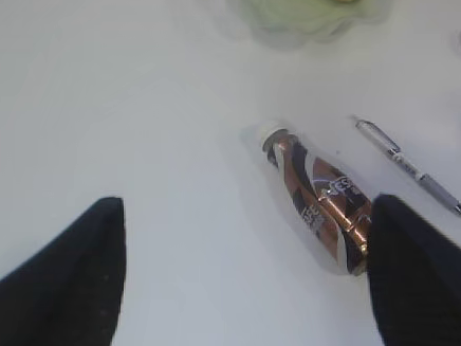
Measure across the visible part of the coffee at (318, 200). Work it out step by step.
Actual size ≈ 5.6 cm
Edges: (300, 215), (349, 177)
Apparent size = √((349 - 300)² + (215 - 177)²) = 62 px
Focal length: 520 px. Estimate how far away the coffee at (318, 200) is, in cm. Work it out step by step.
Distance from the camera = focal length · actual size / apparent size = 520 · 5.6 / 62 = 47.0 cm
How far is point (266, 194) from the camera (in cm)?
52.3
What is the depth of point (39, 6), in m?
0.680
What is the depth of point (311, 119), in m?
0.562
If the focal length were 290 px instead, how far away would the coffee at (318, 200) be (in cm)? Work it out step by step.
Distance from the camera = focal length · actual size / apparent size = 290 · 5.6 / 62 = 26.2 cm
